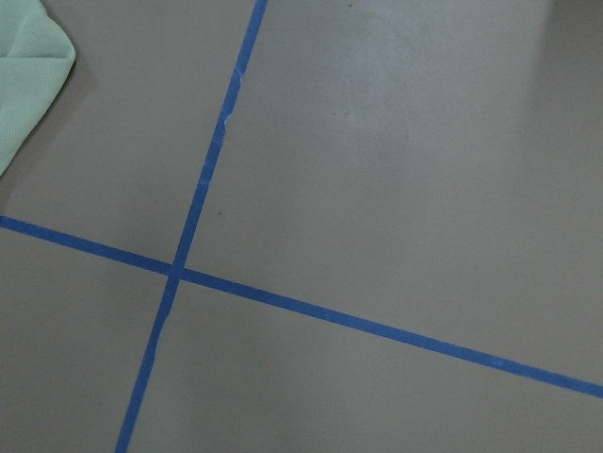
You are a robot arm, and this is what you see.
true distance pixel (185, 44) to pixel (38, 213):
19.0 centimeters
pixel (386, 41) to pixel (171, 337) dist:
31.3 centimeters
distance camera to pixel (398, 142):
37.6 centimeters
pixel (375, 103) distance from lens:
37.8 centimeters
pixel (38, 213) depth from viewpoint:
36.4 centimeters
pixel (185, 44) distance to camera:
37.7 centimeters
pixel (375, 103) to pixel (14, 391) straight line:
38.4 centimeters
